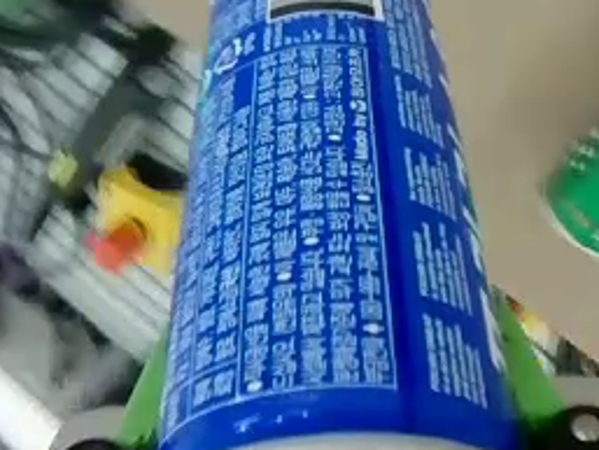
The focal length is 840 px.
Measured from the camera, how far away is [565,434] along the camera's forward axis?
0.128 meters

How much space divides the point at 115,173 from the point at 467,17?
420mm

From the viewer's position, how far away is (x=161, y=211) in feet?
2.381

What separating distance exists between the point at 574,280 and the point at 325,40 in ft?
1.037

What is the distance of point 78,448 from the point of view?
5.06 inches

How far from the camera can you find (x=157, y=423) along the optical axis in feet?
0.451

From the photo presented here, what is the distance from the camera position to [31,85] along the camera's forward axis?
736 millimetres

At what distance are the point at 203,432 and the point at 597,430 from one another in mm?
62

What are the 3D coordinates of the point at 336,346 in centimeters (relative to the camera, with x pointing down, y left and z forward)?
(1.9, -0.6, 12.8)

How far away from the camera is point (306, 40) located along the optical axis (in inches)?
6.98

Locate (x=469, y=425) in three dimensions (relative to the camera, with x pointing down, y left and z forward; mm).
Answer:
(31, -25, 124)

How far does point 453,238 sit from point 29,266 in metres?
0.840

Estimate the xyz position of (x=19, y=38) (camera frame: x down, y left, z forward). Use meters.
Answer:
(-0.157, 0.246, 0.693)

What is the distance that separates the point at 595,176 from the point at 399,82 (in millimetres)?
219

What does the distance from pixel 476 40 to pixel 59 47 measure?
1.377ft

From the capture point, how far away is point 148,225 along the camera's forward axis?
72.7 cm

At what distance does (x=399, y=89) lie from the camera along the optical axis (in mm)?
173

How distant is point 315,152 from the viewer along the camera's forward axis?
0.513 feet
